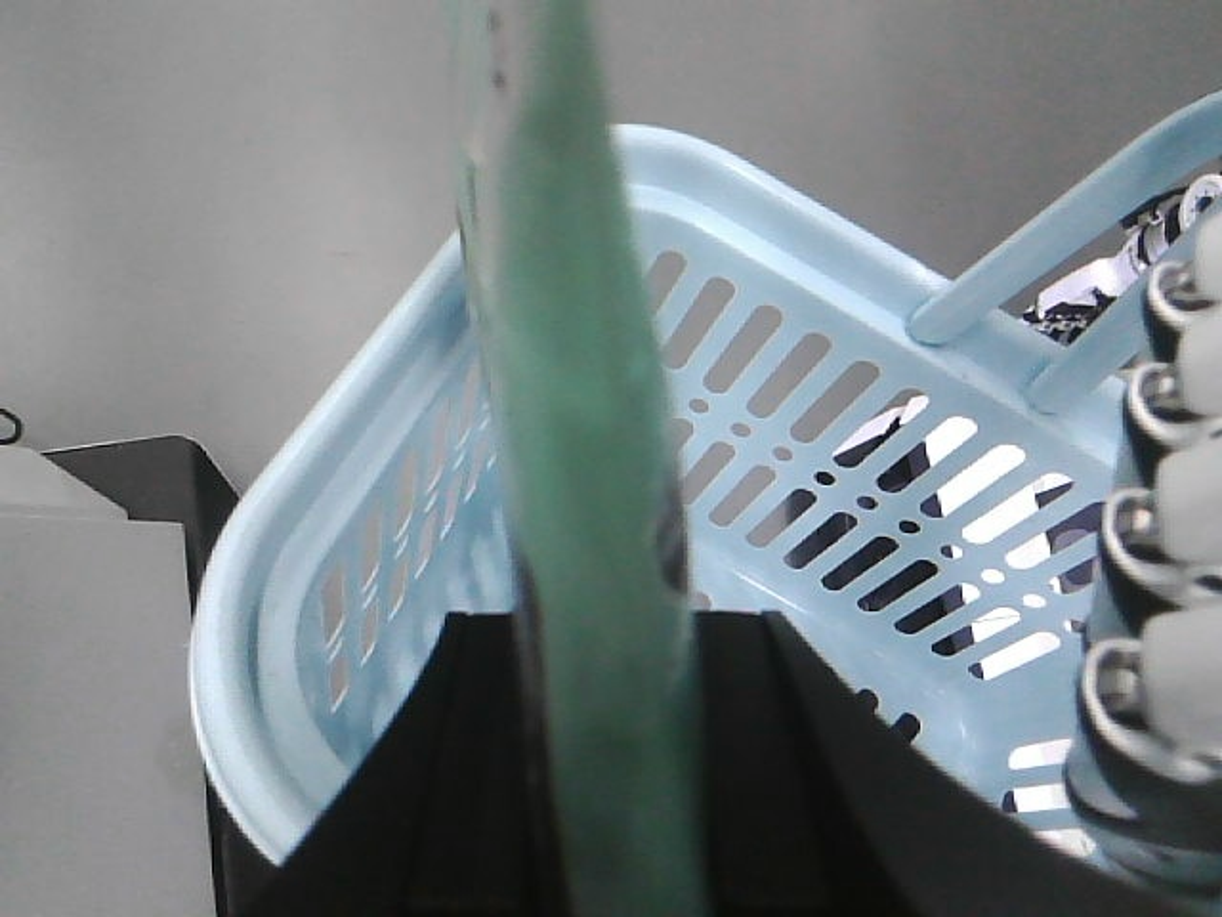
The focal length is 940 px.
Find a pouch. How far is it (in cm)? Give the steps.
Position in the image: (573, 383)
Edge pixels: (502, 469), (672, 446)
Size in pixels = √((672 − 502)² + (469 − 446)²) = 172 px
Physical size ≈ 1.4 cm
Depth = focal length × physical size / size in pixels = 940 × 1.4 / 172 = 7.7 cm
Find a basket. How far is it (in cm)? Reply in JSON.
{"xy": [245, 631], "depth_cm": 19.1}
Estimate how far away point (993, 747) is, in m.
0.37
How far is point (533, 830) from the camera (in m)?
0.08
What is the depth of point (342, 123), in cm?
119.4
